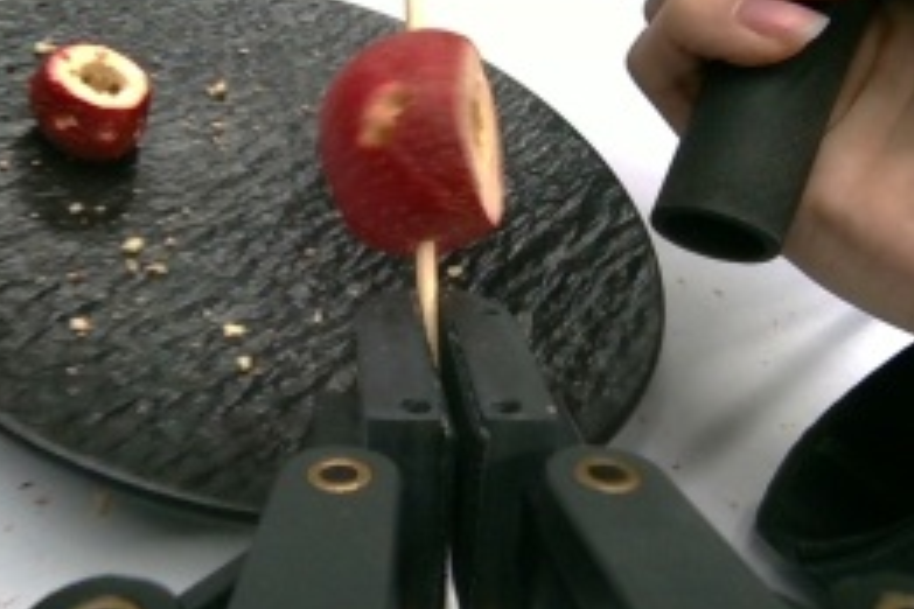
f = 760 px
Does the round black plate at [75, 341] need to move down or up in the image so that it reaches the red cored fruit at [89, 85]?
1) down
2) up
2
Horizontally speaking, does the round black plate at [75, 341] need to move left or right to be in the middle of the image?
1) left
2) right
2
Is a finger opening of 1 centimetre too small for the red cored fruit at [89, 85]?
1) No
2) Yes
2
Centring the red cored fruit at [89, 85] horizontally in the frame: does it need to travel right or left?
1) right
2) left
1
